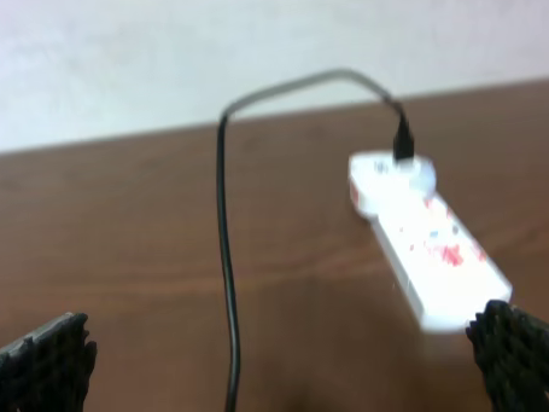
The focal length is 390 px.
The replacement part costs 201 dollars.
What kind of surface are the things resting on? They are on a brown surface that looks like wood.
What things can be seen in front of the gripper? A black cable and a white block with red markings and a rounded end.
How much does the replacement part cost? The replacement part costs 201 dollars.
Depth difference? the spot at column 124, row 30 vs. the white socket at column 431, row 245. approximately 0.223 meters
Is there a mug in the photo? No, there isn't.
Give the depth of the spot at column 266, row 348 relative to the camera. approximately 0.267 meters
